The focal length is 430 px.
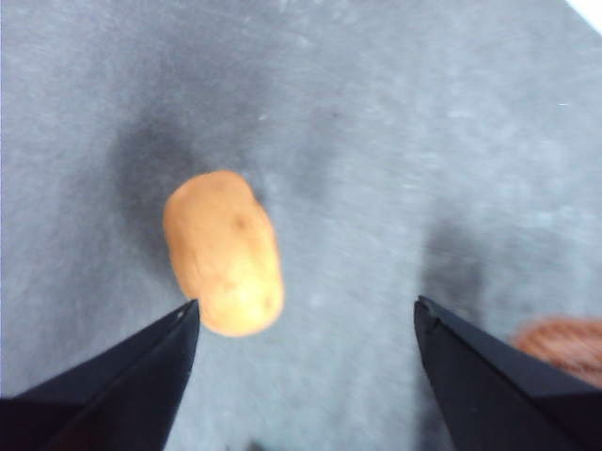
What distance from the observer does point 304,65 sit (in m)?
0.33

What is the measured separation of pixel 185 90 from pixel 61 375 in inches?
9.30

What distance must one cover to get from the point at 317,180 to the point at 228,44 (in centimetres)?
11.4

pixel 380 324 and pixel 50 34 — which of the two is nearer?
pixel 50 34

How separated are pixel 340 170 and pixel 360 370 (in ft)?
0.50

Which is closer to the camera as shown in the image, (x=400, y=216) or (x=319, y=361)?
(x=319, y=361)

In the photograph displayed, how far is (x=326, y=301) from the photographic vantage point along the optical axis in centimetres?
31.4

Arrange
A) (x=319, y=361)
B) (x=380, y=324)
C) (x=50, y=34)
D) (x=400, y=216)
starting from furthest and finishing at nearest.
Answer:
(x=400, y=216), (x=380, y=324), (x=319, y=361), (x=50, y=34)

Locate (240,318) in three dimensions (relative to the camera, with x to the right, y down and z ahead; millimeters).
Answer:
(-38, 51, 237)

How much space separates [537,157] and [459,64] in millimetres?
137

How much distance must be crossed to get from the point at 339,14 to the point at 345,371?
28.2cm

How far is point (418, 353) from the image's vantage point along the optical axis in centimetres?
11.1

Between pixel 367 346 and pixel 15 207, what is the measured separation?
245mm

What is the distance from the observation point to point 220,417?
266mm

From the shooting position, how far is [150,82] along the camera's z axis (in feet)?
0.88

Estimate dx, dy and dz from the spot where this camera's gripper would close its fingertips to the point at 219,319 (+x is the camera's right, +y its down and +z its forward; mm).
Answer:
(-48, 25, 101)

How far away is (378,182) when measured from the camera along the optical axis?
35.0cm

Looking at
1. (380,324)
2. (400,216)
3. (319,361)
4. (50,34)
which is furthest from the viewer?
(400,216)

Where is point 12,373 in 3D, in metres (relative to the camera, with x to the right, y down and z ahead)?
(-0.150, 0.075, 0.218)

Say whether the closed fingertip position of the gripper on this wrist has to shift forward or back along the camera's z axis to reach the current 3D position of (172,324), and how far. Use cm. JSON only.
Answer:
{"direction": "back", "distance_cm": 2.7}

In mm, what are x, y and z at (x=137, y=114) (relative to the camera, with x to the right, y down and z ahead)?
(-104, -69, 263)

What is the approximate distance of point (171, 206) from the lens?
0.23 metres

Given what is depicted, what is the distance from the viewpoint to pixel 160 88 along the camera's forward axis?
0.27 metres

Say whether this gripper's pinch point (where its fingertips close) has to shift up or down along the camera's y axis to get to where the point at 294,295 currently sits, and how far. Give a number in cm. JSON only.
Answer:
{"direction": "down", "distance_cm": 2.2}

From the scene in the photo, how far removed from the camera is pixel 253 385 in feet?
0.92

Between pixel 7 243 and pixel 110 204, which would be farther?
pixel 110 204

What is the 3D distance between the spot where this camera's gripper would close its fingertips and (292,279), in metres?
0.17
